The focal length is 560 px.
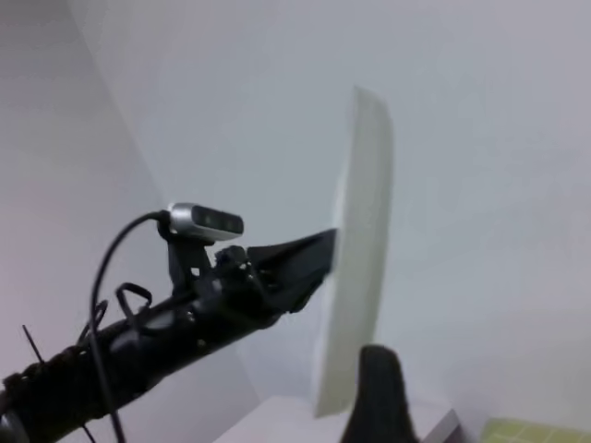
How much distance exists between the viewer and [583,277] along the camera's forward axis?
1.974 ft

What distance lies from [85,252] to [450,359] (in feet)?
2.224

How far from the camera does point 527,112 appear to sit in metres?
0.574

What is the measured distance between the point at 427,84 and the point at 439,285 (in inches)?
10.32

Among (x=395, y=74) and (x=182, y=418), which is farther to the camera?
(x=182, y=418)

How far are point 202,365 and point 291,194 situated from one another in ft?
1.614

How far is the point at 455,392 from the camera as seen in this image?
0.803 metres

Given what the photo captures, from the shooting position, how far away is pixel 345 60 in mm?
704

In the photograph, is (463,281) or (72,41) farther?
(72,41)

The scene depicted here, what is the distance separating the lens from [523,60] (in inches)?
21.98

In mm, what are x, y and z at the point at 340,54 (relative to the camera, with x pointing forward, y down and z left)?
(707, -230, -69)

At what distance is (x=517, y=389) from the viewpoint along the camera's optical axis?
725 mm

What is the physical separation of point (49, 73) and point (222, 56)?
1.314ft

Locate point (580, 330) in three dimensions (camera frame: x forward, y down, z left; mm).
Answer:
(628, 103, -327)

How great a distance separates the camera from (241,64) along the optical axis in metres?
0.832

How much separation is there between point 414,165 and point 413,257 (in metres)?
0.130

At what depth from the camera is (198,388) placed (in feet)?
3.826

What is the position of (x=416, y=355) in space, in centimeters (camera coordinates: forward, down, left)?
(82.6, 17.3, -19.1)

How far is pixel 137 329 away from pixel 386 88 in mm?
420

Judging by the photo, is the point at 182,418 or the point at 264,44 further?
the point at 182,418

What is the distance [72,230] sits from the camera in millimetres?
1050
